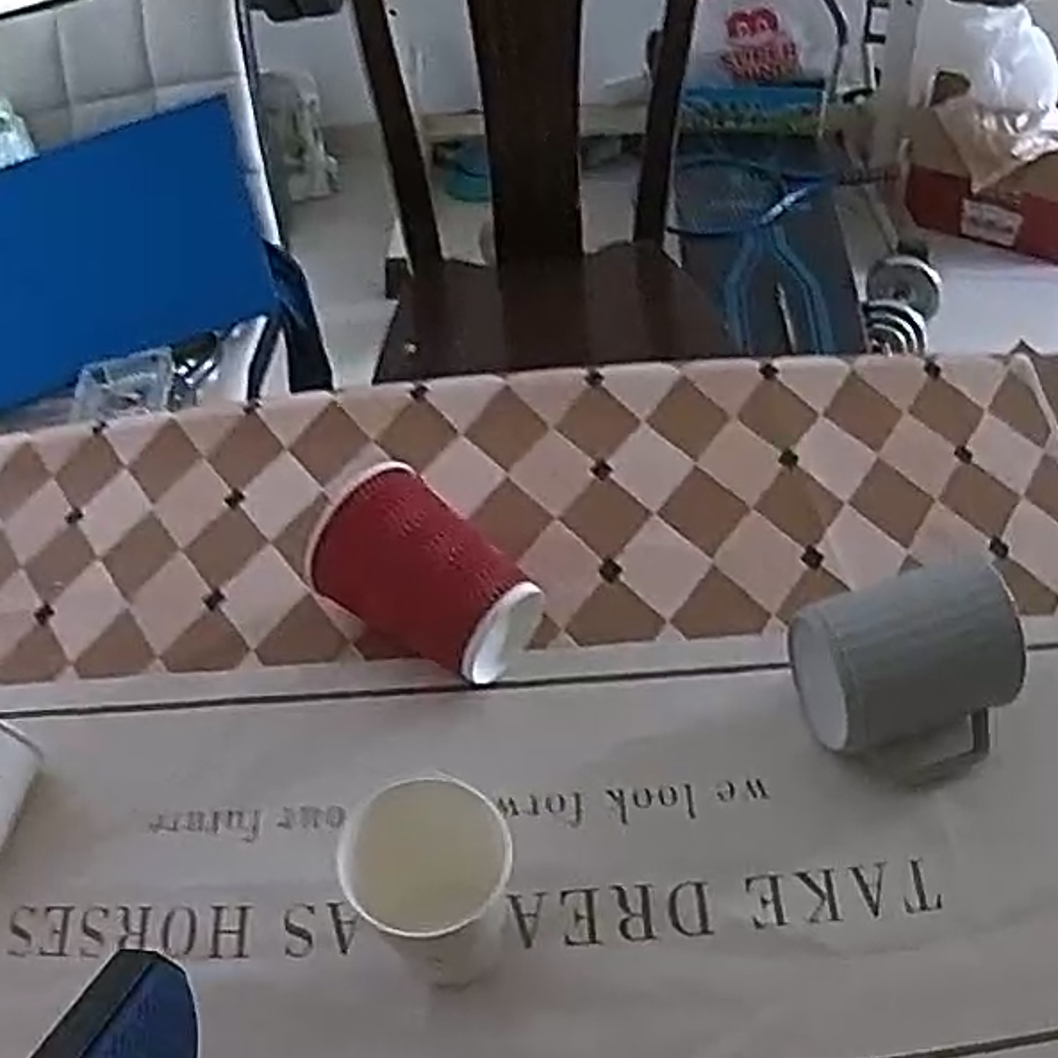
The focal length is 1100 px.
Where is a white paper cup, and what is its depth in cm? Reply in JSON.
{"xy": [423, 855], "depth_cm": 46.5}
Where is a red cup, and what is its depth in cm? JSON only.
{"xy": [393, 550], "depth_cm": 56.9}
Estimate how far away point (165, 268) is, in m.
1.185
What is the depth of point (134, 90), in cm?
119.5
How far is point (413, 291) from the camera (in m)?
1.362
